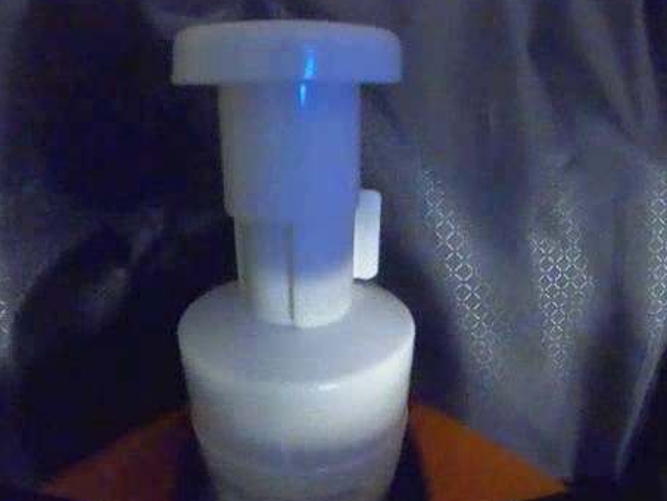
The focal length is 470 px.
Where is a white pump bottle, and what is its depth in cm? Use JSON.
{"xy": [293, 344], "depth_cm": 7.5}
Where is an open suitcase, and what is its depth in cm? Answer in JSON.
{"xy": [541, 139], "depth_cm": 12.2}
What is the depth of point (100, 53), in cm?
10.8
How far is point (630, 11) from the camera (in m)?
0.119
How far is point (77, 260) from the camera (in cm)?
10.4
